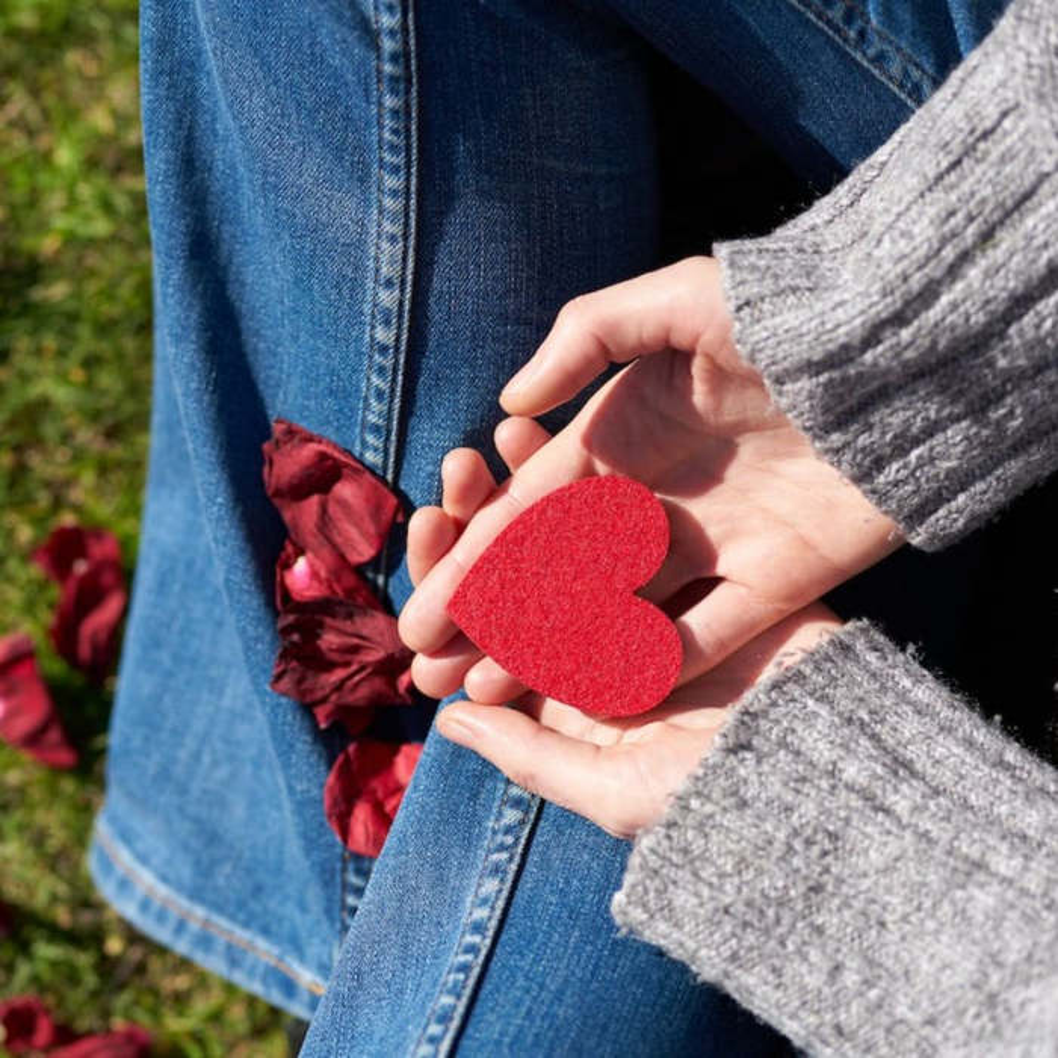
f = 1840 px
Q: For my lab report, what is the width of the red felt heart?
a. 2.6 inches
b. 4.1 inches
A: a.
